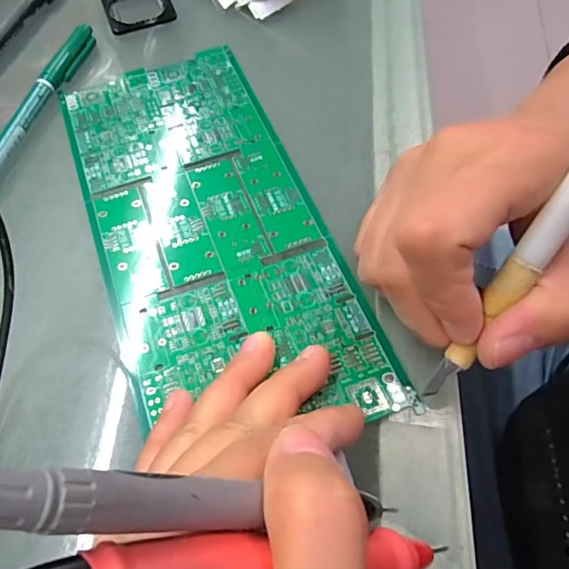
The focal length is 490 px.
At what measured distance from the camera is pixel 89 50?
0.270 m

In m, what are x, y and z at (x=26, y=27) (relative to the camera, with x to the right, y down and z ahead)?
(-0.160, -0.159, 0.277)

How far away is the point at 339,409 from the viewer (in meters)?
0.167

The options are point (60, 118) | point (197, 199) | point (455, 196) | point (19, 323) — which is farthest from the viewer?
point (60, 118)

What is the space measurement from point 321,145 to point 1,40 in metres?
0.200

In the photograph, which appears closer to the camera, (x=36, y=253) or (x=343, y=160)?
(x=36, y=253)

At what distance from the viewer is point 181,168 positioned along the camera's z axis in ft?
0.766

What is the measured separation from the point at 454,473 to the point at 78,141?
0.742 feet

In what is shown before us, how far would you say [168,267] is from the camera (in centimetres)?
20.7

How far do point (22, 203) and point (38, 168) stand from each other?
2.2 cm

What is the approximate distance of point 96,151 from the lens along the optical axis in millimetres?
236

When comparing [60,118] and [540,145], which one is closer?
[540,145]

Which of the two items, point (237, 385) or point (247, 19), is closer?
point (237, 385)

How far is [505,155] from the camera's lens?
0.504ft

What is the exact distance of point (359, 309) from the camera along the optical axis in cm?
20.3

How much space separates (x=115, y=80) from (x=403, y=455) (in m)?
0.237

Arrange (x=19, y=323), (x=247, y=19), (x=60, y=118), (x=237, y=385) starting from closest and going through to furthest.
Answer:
(x=237, y=385), (x=19, y=323), (x=60, y=118), (x=247, y=19)

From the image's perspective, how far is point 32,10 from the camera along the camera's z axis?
0.929 feet

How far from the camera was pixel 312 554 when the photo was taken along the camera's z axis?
0.306 ft

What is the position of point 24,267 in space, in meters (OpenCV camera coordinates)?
(-0.118, -0.008, 0.205)

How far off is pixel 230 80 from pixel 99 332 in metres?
0.156

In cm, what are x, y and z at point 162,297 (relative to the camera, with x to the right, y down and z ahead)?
(-5.4, 0.5, 20.1)

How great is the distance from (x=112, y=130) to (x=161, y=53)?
6.6 cm
